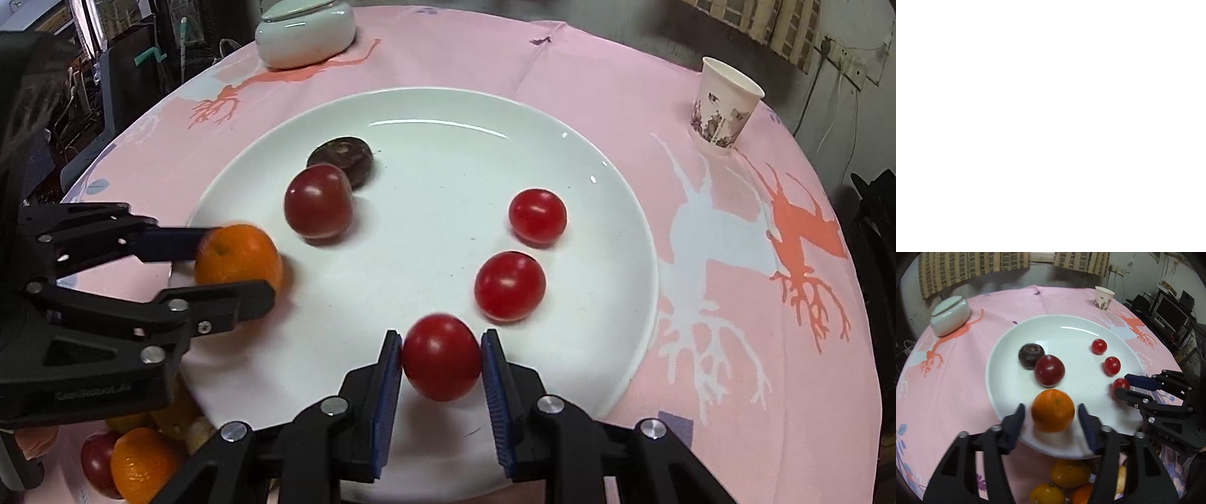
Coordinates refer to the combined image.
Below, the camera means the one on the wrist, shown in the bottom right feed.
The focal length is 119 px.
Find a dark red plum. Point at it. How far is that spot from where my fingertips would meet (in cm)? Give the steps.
Where the fingertips would meet: at (1050, 406), depth ≈ 13.1 cm
Dark red plum: at (1049, 370), depth ≈ 14.2 cm
Forward = object depth − fingertip depth = 14.2 − 13.1 = 1.1 cm
Right of the fingertips ≈ -0.2 cm
Down from the fingertips ≈ -4.0 cm
Distance = √(forward² + right² + down²) = √(1.1² + (-0.2)² + (-4.0)²) = 4.2 cm
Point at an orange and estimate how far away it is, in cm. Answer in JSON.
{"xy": [1052, 410], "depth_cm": 10.4}
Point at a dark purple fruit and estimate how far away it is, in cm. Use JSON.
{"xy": [1031, 355], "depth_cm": 16.7}
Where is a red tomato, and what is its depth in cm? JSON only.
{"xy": [1120, 385], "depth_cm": 14.4}
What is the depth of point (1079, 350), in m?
0.214
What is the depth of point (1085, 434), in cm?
7.9
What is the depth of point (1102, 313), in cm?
33.9
